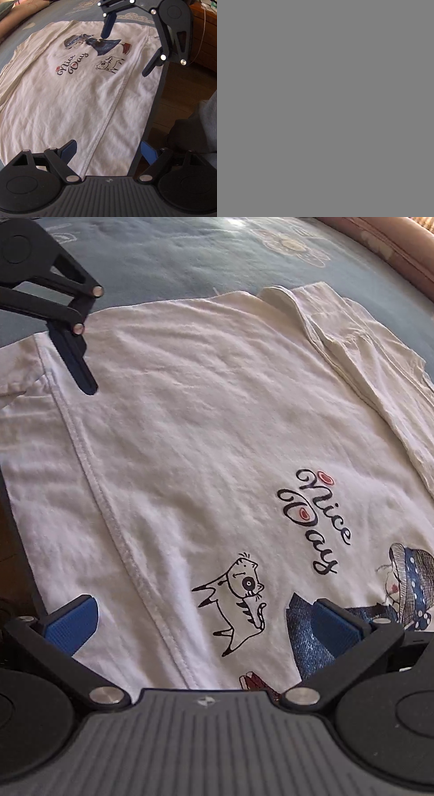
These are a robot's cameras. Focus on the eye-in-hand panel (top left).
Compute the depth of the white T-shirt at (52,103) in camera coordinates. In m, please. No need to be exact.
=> I'd estimate 0.21 m.
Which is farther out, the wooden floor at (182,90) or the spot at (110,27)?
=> The wooden floor at (182,90) lies farther out.
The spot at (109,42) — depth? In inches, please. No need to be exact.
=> Somewhere near 11 in.
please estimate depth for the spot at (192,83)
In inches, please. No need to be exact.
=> 29 in from the camera.
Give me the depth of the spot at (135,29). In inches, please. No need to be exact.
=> Looks like 11 in.
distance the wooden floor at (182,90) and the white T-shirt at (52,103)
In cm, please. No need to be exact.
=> Looks like 79 cm.
